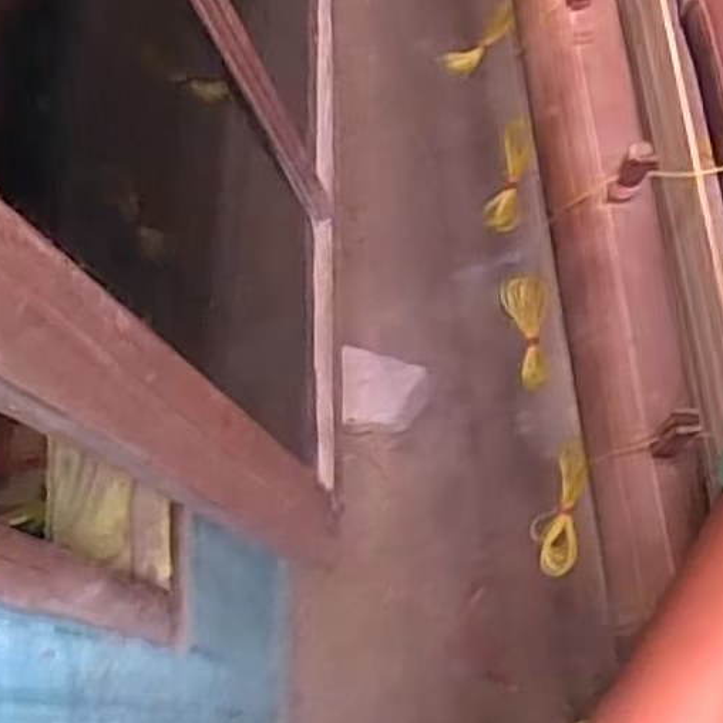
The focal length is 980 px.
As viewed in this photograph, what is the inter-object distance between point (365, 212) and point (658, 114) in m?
0.99

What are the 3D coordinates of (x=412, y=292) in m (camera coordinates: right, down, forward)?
(0.084, -0.106, 1.591)

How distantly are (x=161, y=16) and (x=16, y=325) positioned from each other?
2.248ft

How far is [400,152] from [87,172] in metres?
0.61

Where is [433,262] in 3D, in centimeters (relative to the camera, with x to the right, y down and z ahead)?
(11.9, -15.4, 160.1)

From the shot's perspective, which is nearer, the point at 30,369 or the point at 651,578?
the point at 30,369

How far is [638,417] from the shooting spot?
0.54 metres

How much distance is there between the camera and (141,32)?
0.98m

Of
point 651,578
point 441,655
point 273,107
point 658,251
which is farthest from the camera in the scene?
point 441,655

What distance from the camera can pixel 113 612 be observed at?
677 millimetres

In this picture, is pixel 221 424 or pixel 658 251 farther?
pixel 658 251

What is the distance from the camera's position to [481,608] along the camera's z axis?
1379mm

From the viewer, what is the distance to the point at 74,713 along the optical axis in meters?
0.58

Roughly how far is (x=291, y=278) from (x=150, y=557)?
0.59 meters

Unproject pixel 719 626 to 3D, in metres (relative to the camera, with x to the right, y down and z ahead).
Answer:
(0.147, 0.109, 0.382)

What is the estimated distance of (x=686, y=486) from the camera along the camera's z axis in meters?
0.53

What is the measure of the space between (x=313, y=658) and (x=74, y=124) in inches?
28.79

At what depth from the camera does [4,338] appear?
13.85 inches

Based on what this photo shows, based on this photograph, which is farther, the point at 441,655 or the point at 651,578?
the point at 441,655

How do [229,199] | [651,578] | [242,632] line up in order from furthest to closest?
[229,199], [242,632], [651,578]

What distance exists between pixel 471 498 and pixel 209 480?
947 millimetres

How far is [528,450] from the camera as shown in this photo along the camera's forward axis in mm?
1442

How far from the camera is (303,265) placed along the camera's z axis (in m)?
1.32
